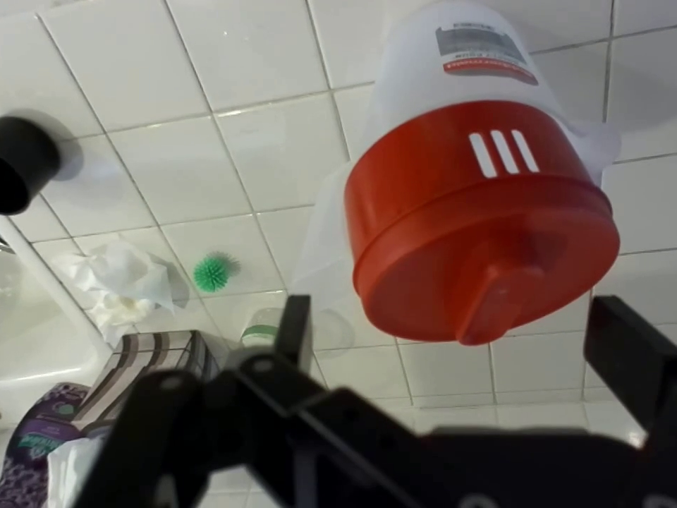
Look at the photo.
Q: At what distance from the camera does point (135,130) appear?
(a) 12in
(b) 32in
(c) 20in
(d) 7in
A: c
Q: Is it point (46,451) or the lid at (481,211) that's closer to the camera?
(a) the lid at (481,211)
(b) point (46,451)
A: a
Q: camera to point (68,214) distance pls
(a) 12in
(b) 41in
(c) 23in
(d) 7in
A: c
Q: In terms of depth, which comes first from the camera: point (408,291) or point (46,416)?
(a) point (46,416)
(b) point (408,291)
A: b
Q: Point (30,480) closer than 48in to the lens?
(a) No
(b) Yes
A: b
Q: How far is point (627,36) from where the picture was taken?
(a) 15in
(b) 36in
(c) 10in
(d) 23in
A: a
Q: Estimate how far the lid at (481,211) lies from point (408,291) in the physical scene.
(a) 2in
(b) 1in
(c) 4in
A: a
